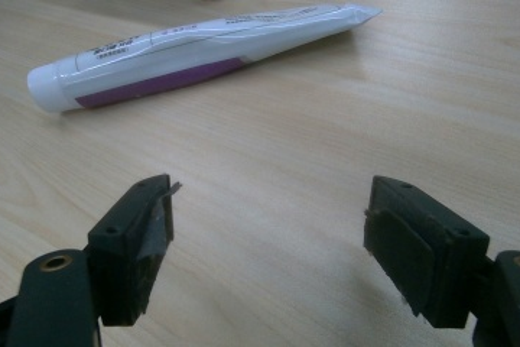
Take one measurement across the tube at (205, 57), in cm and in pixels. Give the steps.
Physical size ≈ 3.0 cm
Edges: (197, 24), (211, 78)
Apparent size = √((211 - 197)² + (78 - 24)²) = 56 px
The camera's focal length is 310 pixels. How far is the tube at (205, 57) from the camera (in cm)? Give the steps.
Depth = focal length · physical size / apparent size = 310 · 3.0 / 56 = 16.6 cm
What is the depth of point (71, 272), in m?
0.061
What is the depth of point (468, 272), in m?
0.064
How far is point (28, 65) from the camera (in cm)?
24.2
